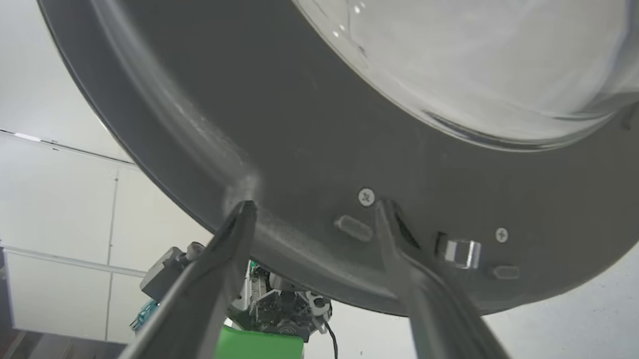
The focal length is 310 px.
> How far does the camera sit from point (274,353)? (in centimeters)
24.3cm
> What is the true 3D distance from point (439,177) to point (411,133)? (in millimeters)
25mm
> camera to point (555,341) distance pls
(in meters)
0.471m
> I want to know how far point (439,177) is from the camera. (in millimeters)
150mm
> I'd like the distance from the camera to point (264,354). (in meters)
0.240m
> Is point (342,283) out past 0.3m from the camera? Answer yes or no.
No
